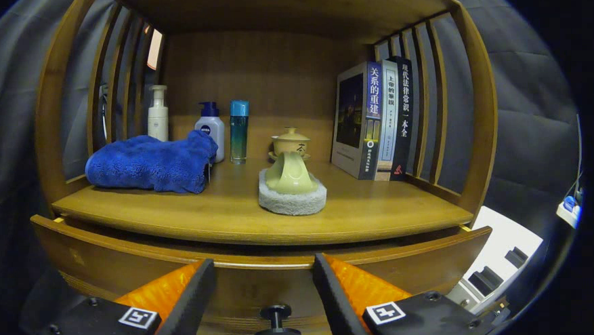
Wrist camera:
The teal bottle seen at column 239, row 129 or the folded blue towel seen at column 149, row 163: which one is farther away from the camera?
Answer: The teal bottle.
The lidded tea bowl seen at column 289, row 141 or the countertop seen at column 364, row 208: which one is farther away from the camera?
Answer: The lidded tea bowl.
The white pump bottle seen at column 157, row 116 or the surface at column 124, row 95: which one is farther away from the camera?
Answer: The white pump bottle seen at column 157, row 116.
The surface at column 327, row 92 or the blue cap seen at column 210, row 110: which one is farther away from the camera?
Answer: The surface at column 327, row 92.
The surface at column 229, row 216 or the surface at column 261, row 41: which one is farther away from the camera?
Answer: The surface at column 261, row 41.
